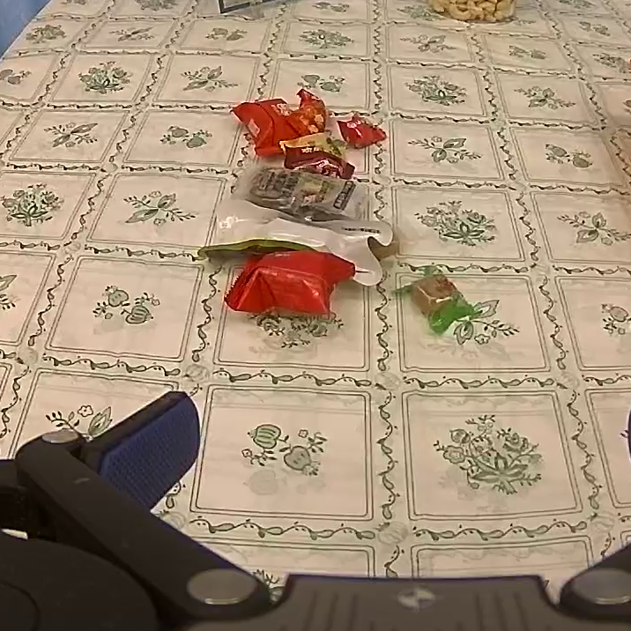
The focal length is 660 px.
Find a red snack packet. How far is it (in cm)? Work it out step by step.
Position in the image: (292, 279)
Edges: (289, 311), (290, 250)
Span in the image = sqrt((290 - 289)^2 + (311 - 250)^2) = 61 px
Physical span: about 3.4 cm
Distance from the camera = focal length * physical span / span in the image = 660 * 3.4 / 61 = 36.8 cm
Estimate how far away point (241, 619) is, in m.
0.057
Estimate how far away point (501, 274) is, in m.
0.415
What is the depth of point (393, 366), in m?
0.353
